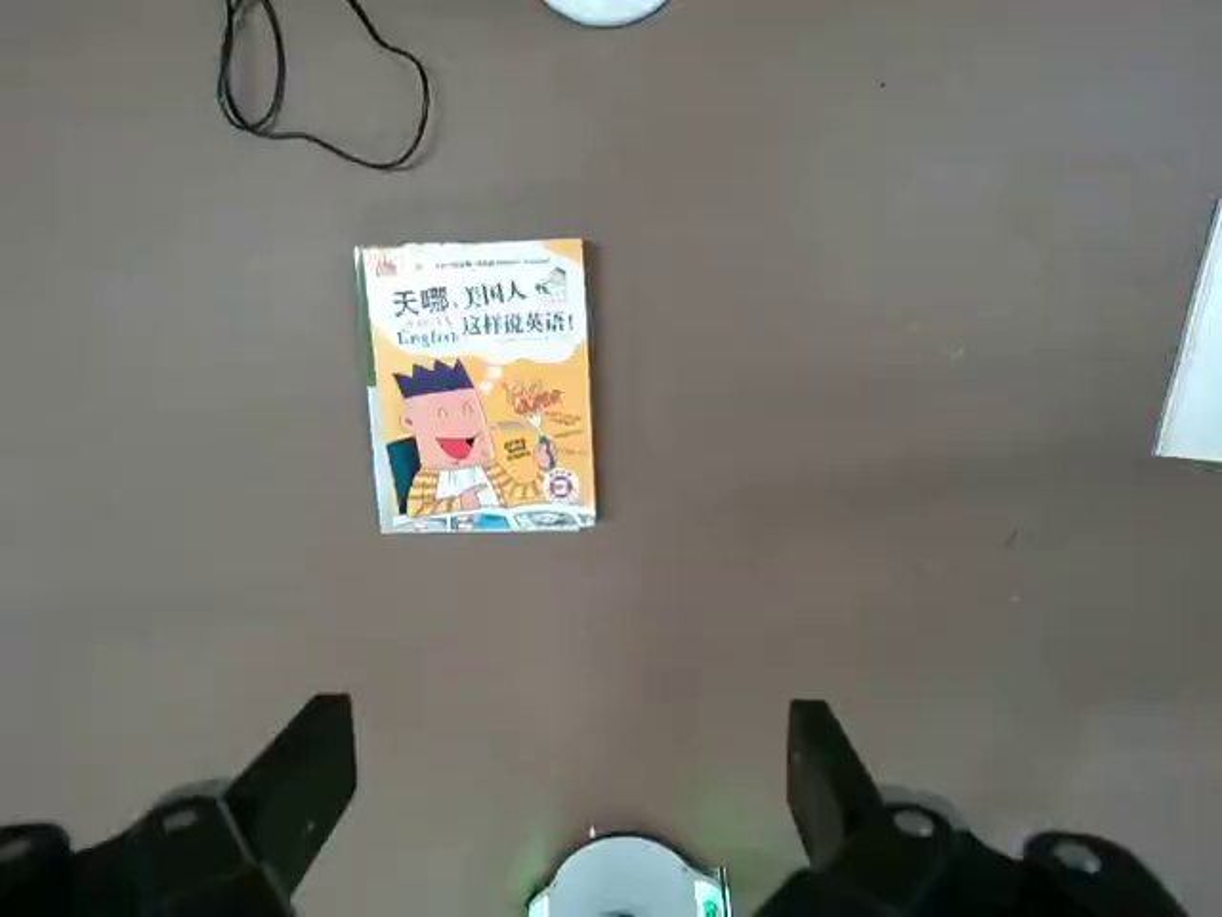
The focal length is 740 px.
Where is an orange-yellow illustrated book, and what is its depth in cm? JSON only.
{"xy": [480, 383], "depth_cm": 59.4}
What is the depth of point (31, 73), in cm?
57.3
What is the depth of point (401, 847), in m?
0.717
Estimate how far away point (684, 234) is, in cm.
59.5
